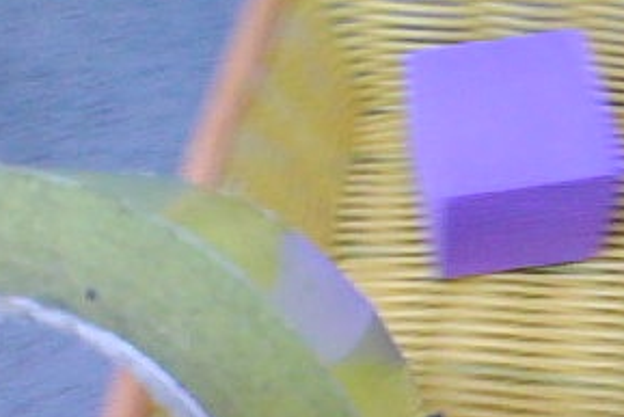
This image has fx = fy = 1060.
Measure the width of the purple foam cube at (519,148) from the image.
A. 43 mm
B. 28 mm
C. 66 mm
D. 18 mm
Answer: C. 66 mm
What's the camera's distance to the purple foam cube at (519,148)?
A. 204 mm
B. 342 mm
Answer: B. 342 mm
